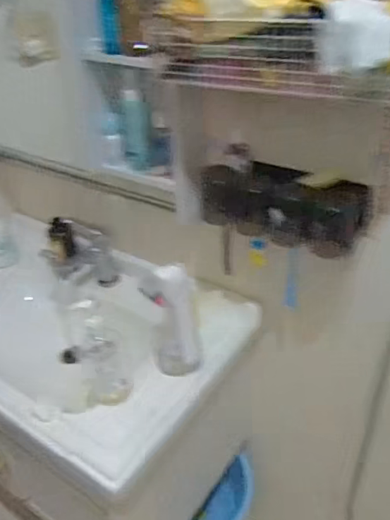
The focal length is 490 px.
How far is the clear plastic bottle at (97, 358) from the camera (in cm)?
85.4
